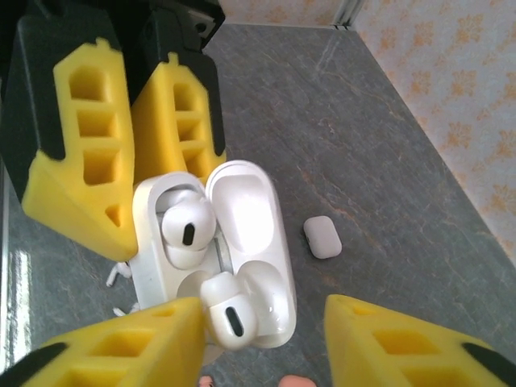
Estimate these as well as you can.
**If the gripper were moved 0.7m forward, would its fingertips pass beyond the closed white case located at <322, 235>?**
Yep

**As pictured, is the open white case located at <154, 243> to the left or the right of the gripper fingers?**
Left

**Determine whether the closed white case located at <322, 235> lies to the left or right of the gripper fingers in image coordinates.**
Right

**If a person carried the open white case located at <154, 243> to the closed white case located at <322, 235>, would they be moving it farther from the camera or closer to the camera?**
Farther

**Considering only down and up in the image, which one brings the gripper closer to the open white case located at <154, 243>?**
Up

